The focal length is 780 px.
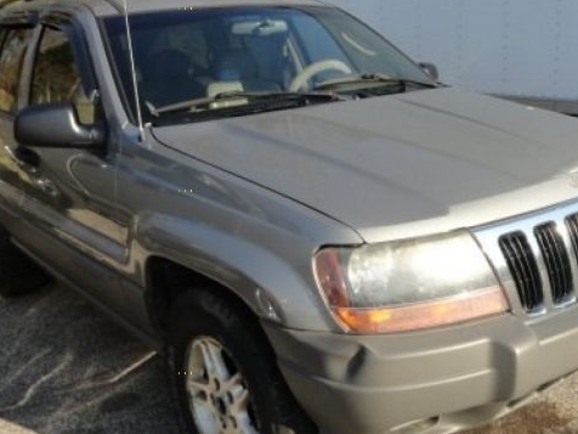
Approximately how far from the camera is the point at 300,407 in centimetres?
248

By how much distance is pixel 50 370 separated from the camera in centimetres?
416

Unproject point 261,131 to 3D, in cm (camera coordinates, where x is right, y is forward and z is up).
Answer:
(-11, 306, 33)

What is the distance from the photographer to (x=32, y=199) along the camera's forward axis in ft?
13.4

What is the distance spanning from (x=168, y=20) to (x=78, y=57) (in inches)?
17.4

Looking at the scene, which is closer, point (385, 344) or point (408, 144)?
point (385, 344)

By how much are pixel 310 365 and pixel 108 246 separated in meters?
1.34

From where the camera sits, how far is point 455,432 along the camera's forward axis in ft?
8.04

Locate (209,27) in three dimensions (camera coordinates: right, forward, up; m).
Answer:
(-0.37, 3.68, 0.88)

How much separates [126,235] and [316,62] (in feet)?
4.21

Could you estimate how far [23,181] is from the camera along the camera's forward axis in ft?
13.6

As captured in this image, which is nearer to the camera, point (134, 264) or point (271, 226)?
point (271, 226)

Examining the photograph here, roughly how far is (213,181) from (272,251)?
1.42ft

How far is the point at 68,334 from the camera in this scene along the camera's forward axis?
4557 millimetres

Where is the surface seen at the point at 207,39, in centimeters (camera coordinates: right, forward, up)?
(-37, 361, 81)

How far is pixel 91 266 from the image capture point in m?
3.53

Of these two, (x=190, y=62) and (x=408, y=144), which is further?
(x=190, y=62)

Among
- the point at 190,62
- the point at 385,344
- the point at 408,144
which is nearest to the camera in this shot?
the point at 385,344

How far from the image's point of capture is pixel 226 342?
2.59m

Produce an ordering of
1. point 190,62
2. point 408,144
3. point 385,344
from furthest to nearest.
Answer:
point 190,62 > point 408,144 > point 385,344

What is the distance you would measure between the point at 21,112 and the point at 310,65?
1.31m

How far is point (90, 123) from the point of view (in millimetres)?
3354

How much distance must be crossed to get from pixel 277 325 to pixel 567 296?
0.96 meters
